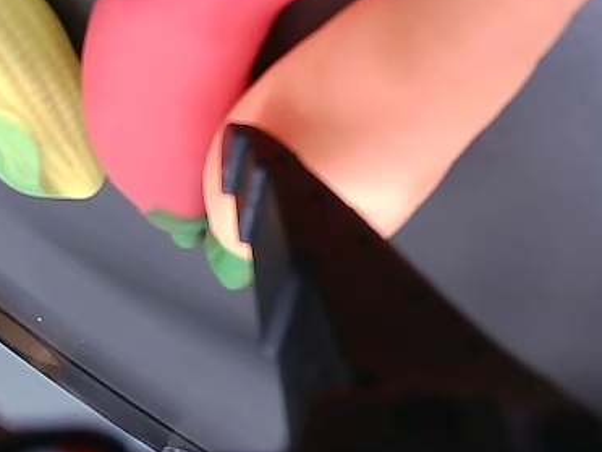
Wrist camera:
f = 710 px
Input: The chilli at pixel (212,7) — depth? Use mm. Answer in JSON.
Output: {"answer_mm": 133}
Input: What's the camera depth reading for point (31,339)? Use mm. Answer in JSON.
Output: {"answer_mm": 514}
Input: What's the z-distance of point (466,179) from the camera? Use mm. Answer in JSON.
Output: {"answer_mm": 179}
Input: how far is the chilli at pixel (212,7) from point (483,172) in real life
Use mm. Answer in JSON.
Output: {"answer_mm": 82}
